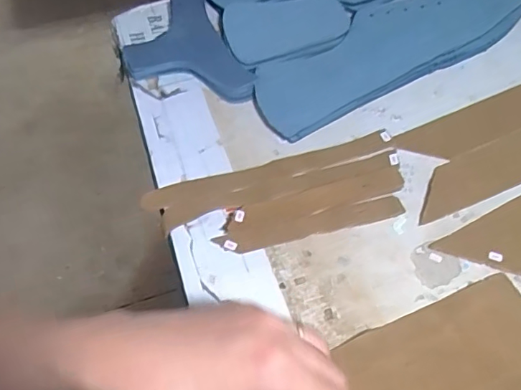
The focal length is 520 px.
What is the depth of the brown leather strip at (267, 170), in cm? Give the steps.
Edge pixels: (141, 205), (390, 139)
Real size ≈ 19.1 cm
Size in pixels = √((390 − 141)² + (205 − 139)²) = 258 px
Depth = focal length × real size ÷ size in pixels = 520 × 19.1 ÷ 258 = 38.5 cm
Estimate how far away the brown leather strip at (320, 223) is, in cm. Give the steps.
Edge pixels: (214, 239), (394, 196)
Real size ≈ 12.8 cm
Size in pixels = √((394 − 214)² + (239 − 196)²) = 185 px
Depth = focal length × real size ÷ size in pixels = 520 × 12.8 ÷ 185 = 36.0 cm
